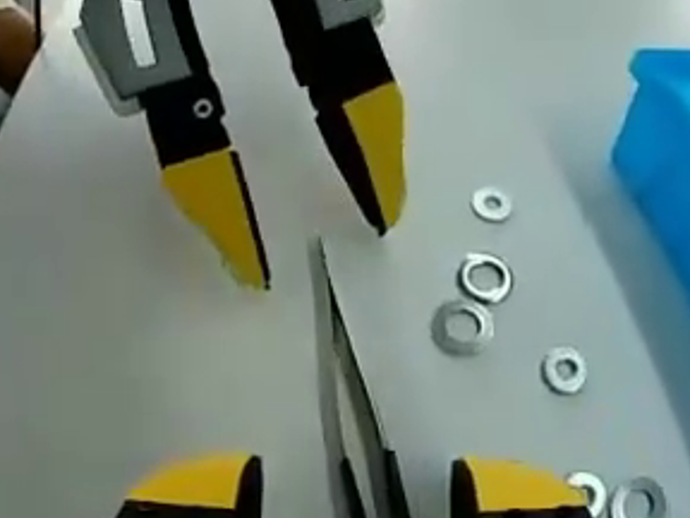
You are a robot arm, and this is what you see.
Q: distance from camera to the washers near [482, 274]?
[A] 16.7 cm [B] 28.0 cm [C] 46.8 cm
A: A
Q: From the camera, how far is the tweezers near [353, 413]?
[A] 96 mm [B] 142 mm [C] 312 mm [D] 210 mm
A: B
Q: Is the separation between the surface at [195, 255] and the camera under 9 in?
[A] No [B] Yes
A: B
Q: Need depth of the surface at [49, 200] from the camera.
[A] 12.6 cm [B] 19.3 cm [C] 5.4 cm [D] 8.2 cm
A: B
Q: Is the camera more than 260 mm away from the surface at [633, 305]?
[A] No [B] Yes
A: A
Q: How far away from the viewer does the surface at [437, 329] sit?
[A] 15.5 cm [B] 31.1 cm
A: A
